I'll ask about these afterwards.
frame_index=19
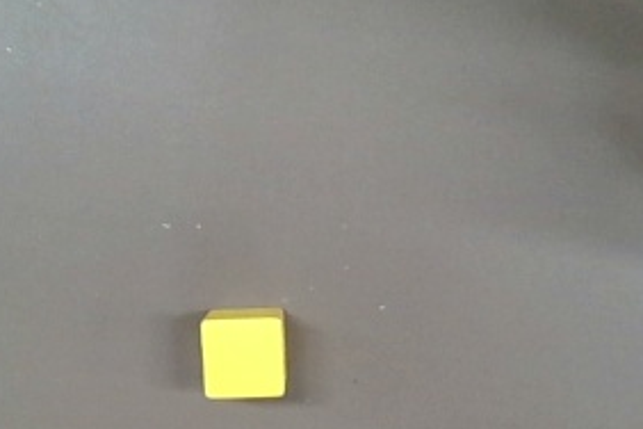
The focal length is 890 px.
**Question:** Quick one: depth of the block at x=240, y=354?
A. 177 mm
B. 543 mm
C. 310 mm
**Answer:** B

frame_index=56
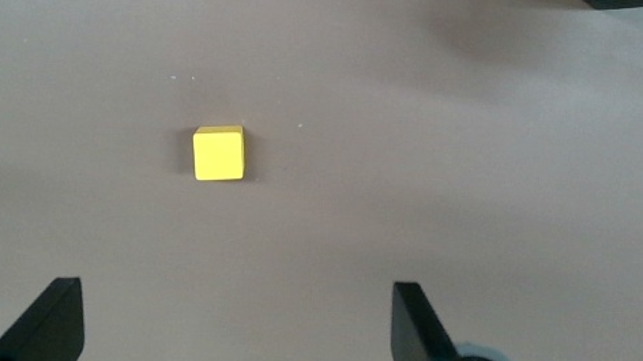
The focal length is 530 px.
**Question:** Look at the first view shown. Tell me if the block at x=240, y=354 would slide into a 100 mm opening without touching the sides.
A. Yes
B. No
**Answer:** A

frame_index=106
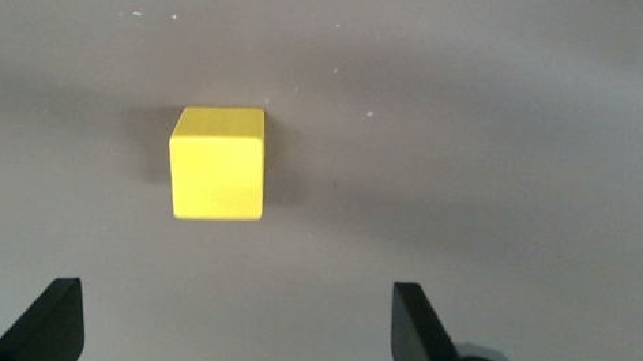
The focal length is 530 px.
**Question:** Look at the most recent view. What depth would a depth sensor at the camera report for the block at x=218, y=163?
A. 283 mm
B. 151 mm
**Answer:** A

